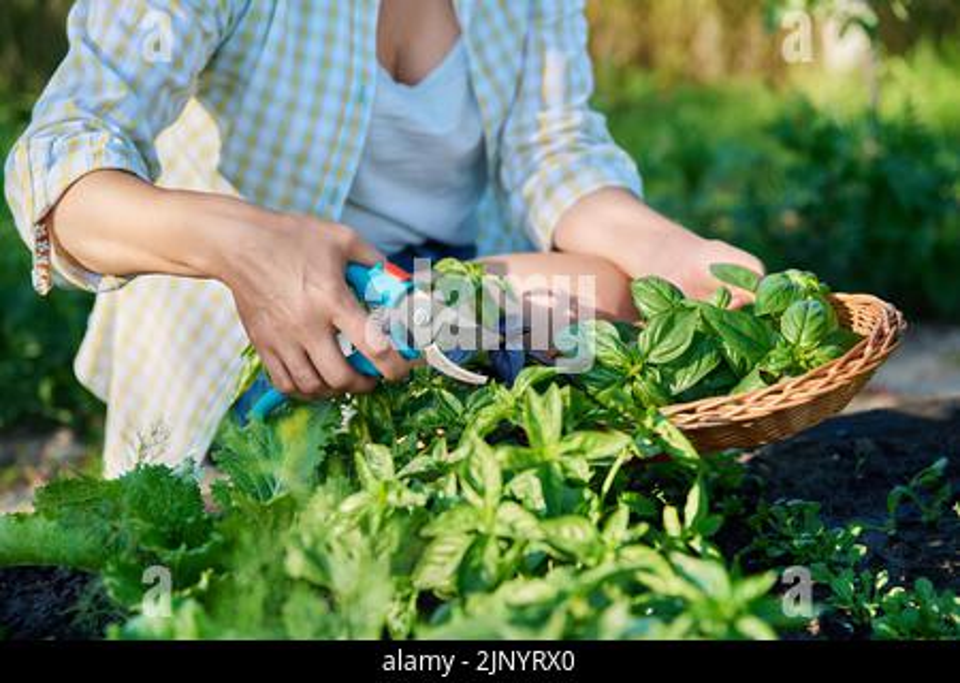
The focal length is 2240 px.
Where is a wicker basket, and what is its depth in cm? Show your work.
Pixel: (798, 391)
Edge pixels: (694, 445), (903, 323)
Size in pixels = sqrt((903 - 694)^2 + (445 - 323)^2) = 242 px
Physical size: about 18.7 cm
Distance = focal length * physical size / size in pixels = 2240 * 18.7 / 242 = 173.1 cm
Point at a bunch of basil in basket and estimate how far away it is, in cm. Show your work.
Pixel: (711, 340)
Edge pixels: (564, 355), (837, 316)
Size in pixels = sqrt((837 - 564)^2 + (355 - 316)^2) = 276 px
Physical size: about 22.0 cm
Distance = focal length * physical size / size in pixels = 2240 * 22.0 / 276 = 178.6 cm
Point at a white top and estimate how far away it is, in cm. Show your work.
Pixel: (421, 161)
Edge pixels: (397, 250), (459, 39)
Size in pixels = sqrt((459 - 397)^2 + (250 - 39)^2) = 220 px
Physical size: about 22.2 cm
Distance = focal length * physical size / size in pixels = 2240 * 22.2 / 220 = 226.0 cm
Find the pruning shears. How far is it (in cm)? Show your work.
Pixel: (397, 325)
Edge pixels: (250, 410), (451, 308)
Size in pixels = sqrt((451 - 250)^2 + (410 - 308)^2) = 225 px
Physical size: about 17.1 cm
Distance = focal length * physical size / size in pixels = 2240 * 17.1 / 225 = 170.2 cm
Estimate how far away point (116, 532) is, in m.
1.663
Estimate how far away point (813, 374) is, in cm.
173.1
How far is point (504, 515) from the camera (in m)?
1.541
